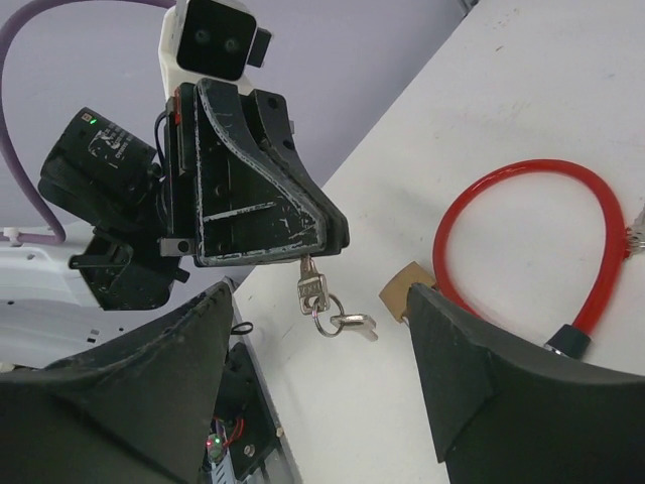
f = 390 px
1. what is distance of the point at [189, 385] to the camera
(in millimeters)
100 mm
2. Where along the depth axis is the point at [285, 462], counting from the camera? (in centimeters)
42.2 cm
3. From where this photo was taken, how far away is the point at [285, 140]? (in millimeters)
218 mm
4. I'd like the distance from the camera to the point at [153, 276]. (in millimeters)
303 mm
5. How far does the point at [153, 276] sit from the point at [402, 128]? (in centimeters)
47.1 cm
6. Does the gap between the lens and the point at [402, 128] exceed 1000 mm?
no
